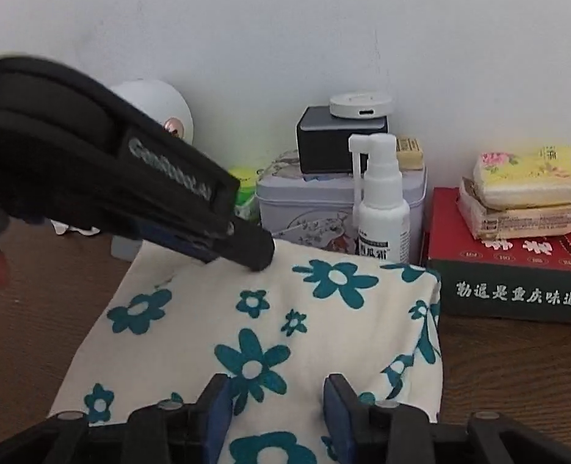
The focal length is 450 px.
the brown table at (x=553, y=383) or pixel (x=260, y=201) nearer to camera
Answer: The brown table at (x=553, y=383).
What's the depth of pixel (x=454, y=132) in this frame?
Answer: 29.2 cm.
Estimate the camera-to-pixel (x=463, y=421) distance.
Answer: 17.4 cm.
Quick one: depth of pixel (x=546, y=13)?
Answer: 23.1 cm.
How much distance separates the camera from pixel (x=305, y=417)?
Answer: 13.4 cm.
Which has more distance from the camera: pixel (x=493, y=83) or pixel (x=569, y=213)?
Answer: Pixel (x=493, y=83).
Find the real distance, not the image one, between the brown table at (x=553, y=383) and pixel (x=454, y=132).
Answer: 17.8 cm.
